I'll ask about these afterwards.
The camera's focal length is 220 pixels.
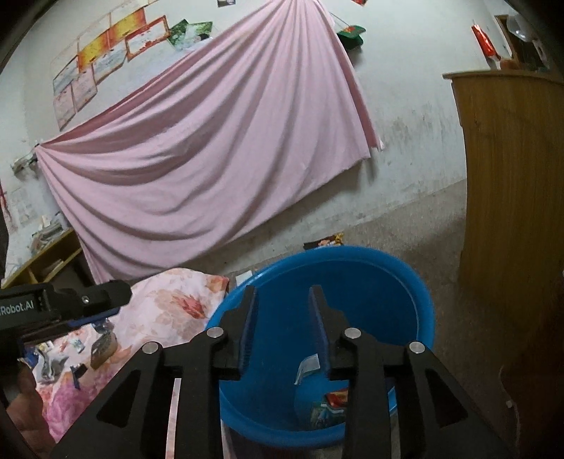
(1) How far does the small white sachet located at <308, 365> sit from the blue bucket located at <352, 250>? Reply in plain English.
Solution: 24.1 cm
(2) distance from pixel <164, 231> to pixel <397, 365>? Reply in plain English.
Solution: I'd say 109.6 cm.
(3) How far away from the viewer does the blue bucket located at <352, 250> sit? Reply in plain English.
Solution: 28.8 cm, roughly.
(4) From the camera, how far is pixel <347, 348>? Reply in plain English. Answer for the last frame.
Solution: Close to 7.2 cm.
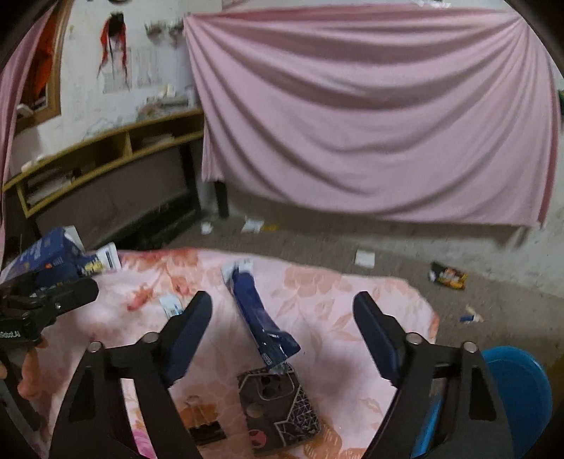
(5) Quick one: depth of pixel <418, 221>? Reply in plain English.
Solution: About 78.1 cm.
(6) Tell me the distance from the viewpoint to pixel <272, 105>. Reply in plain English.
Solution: It's 82.2 cm away.
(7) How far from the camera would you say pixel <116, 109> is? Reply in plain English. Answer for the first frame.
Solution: Depth: 72.1 cm.
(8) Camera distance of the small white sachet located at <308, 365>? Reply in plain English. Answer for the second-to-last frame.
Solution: Roughly 35.9 cm.
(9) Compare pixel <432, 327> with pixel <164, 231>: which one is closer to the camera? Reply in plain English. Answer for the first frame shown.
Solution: Should be pixel <432, 327>.
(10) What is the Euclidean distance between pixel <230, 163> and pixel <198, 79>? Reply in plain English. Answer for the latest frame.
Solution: Looks like 49.7 cm.
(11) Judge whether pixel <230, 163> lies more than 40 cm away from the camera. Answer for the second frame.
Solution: yes
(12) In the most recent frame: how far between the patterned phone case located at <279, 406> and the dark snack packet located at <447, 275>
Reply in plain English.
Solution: 107.7 cm or so.
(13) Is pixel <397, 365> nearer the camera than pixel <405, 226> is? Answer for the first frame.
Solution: yes
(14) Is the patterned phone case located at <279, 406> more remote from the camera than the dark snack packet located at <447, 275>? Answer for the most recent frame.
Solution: no
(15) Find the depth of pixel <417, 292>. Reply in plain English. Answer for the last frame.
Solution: About 22.7 cm.
